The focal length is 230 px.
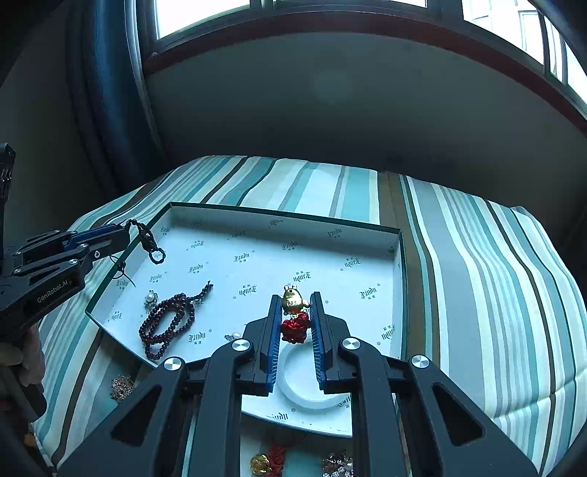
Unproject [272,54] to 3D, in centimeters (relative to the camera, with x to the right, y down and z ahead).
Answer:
(-6.8, -55.5, 47.0)

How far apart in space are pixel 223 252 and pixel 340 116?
1.759 ft

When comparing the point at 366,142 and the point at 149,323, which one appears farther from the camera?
the point at 366,142

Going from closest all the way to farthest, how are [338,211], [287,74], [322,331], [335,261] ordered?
[322,331] < [335,261] < [338,211] < [287,74]

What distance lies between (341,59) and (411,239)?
521 mm

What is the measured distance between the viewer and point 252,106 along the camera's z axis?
2.009 feet

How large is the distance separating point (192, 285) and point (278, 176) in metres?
0.26

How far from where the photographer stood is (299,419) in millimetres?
139

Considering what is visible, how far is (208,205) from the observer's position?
0.955ft

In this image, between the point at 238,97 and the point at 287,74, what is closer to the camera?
the point at 287,74

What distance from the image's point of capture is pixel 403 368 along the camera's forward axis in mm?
68

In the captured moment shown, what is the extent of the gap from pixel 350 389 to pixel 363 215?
281 mm

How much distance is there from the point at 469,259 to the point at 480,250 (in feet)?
0.17

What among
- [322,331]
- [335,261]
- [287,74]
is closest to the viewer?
[322,331]

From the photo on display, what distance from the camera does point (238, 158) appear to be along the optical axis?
51.9cm

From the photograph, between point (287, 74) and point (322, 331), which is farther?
point (287, 74)

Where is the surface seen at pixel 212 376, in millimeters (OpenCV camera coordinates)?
(-27, 42, 60)

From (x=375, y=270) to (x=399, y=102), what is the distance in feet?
1.75

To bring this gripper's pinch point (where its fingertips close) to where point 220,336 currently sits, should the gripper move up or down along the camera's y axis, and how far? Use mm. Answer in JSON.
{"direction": "down", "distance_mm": 51}

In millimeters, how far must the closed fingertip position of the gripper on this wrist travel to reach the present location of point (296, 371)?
82

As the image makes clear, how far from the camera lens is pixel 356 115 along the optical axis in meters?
0.55

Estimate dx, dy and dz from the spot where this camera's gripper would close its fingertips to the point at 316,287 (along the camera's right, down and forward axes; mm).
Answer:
(21, 7, 101)

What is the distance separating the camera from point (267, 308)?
215mm

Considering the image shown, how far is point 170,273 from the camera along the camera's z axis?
0.25 metres

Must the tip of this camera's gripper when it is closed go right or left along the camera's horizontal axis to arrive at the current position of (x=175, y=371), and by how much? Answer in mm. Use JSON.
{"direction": "left", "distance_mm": 42}

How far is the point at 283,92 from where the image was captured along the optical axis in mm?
558

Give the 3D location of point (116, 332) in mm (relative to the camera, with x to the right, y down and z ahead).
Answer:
(-214, 104, 189)
